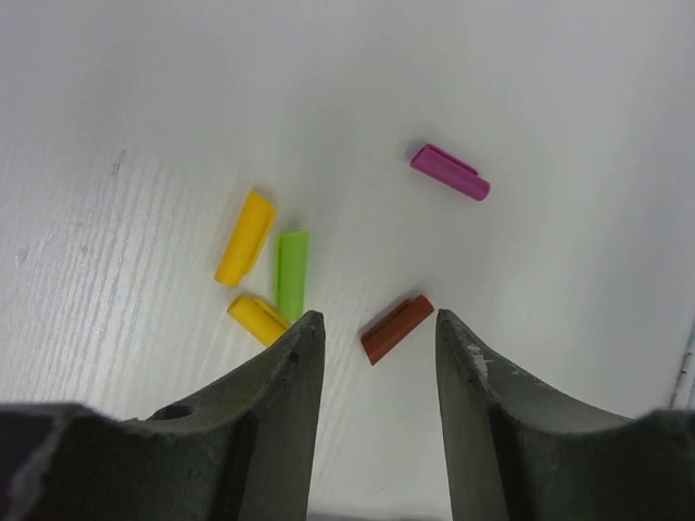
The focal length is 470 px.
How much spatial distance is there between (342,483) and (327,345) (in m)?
0.08

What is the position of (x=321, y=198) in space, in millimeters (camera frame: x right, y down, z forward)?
(-11, -29, 219)

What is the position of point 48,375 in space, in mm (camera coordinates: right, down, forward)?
(-125, 48, 207)

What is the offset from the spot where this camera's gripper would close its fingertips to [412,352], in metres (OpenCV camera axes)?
(0.024, 0.029, 0.094)

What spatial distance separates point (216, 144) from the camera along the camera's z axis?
0.21 meters

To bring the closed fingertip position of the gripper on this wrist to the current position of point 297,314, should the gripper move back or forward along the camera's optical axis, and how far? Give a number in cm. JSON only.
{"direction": "forward", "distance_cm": 7.0}

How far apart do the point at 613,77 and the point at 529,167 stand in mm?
70

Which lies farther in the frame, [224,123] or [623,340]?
[623,340]

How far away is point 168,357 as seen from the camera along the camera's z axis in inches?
8.51

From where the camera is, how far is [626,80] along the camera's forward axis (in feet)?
0.80

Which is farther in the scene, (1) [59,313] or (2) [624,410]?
(2) [624,410]

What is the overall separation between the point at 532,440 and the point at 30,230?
209 mm

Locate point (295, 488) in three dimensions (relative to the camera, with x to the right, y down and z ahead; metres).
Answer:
(-0.011, 0.048, 0.099)

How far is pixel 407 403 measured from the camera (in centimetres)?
24.7

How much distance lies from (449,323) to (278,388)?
53 mm

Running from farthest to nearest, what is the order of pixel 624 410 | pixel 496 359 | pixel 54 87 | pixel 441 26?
pixel 624 410 → pixel 441 26 → pixel 54 87 → pixel 496 359

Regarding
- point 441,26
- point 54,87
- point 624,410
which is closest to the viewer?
point 54,87

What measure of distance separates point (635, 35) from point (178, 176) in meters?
0.25

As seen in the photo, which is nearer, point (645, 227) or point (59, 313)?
point (59, 313)

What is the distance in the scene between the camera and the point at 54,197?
7.71 inches

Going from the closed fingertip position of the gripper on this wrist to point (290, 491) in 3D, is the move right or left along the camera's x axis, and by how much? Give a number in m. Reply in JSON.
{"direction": "left", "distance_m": 0.022}

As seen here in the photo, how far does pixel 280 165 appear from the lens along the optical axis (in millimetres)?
213

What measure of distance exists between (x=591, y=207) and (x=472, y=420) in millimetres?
215

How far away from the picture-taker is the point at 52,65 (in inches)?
7.41

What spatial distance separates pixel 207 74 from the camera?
20.0 cm

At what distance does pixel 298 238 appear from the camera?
0.21 metres

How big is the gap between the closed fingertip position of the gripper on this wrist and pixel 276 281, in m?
0.08
